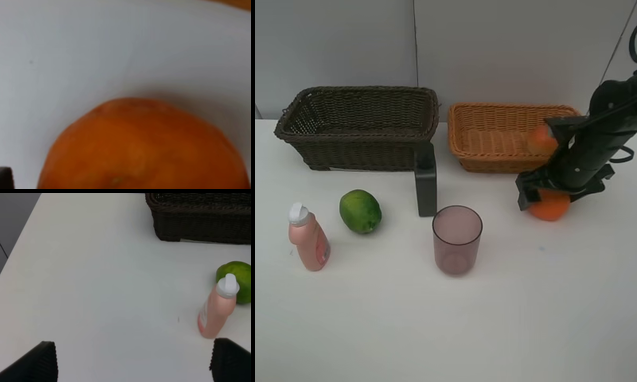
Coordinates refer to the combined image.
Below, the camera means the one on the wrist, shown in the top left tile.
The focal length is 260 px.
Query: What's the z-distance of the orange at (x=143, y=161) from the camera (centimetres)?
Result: 8.1
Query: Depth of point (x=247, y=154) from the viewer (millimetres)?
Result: 115
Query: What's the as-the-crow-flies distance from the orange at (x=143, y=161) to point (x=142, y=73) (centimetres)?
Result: 4.1
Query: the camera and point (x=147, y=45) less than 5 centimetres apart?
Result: no
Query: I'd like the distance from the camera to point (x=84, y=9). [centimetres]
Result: 10.8
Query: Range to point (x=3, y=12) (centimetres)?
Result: 10.8
